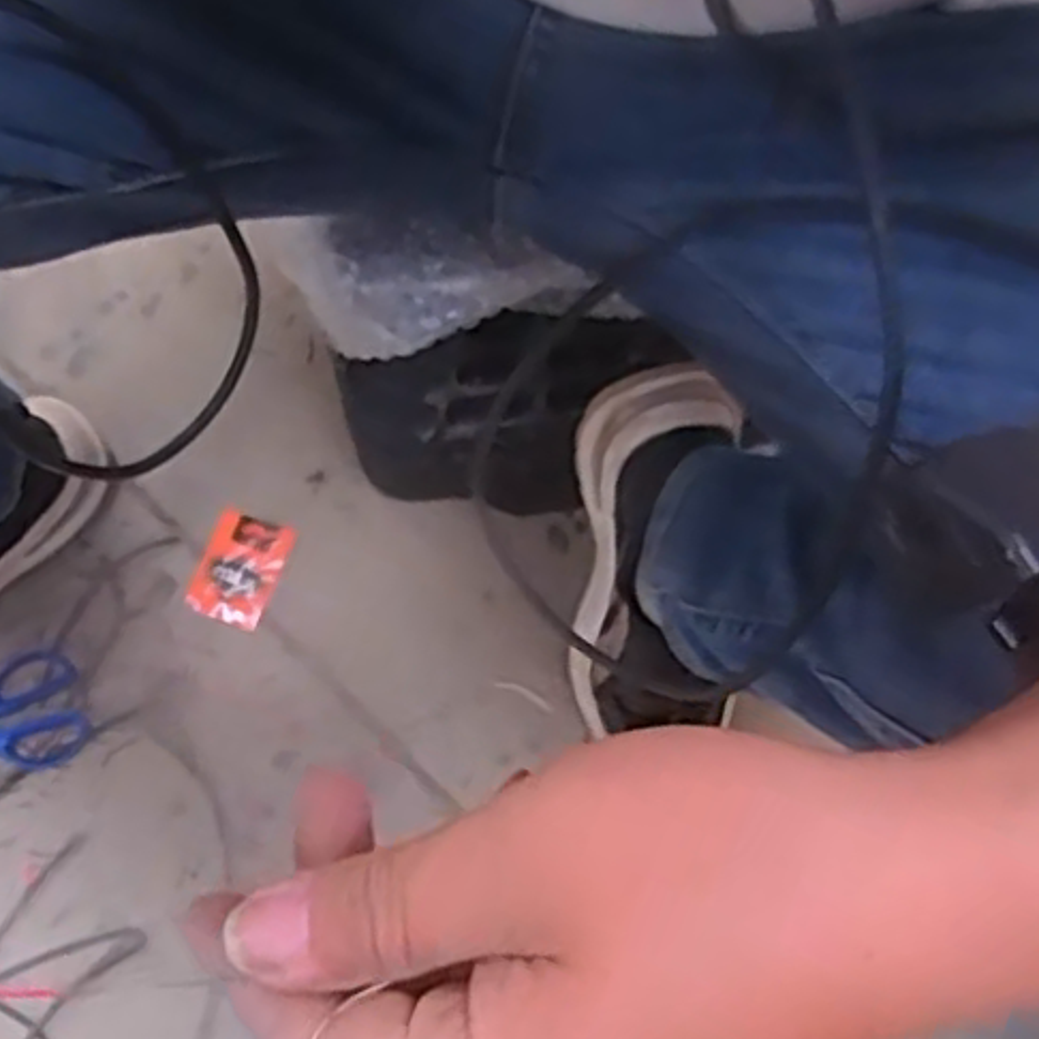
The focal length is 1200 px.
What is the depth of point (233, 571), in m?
0.786
